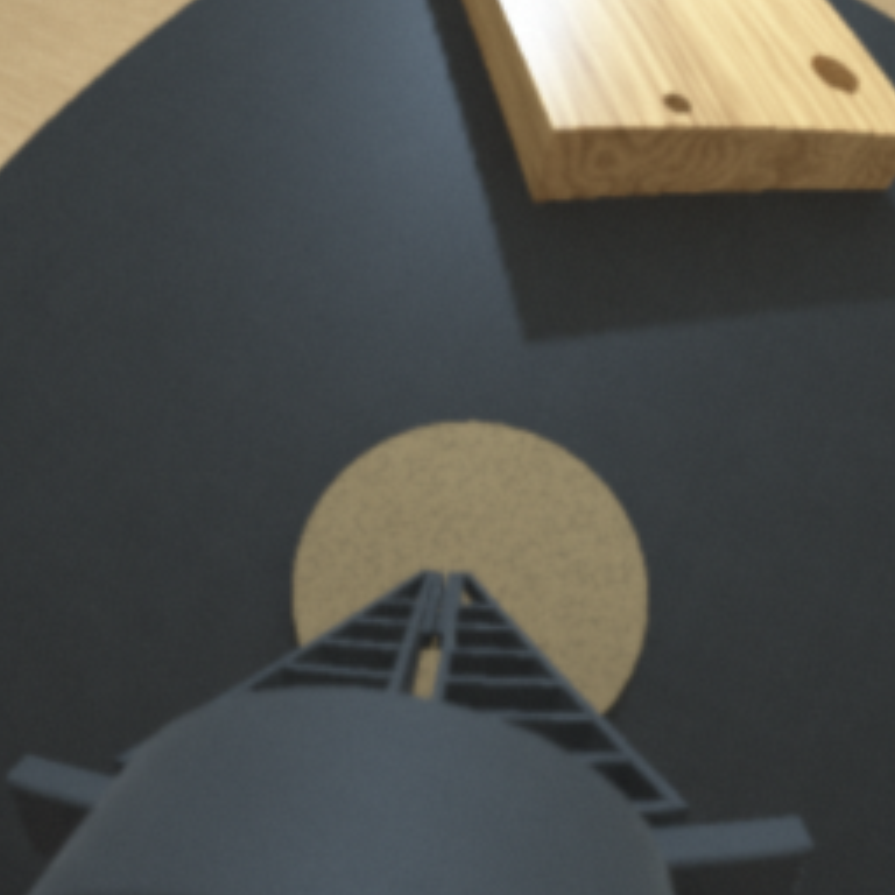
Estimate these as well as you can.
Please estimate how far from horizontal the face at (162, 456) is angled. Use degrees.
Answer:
0 deg
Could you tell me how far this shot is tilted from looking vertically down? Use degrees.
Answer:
21 deg
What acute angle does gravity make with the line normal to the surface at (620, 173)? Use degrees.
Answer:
90 deg
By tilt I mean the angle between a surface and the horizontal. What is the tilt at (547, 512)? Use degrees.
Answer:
0 deg
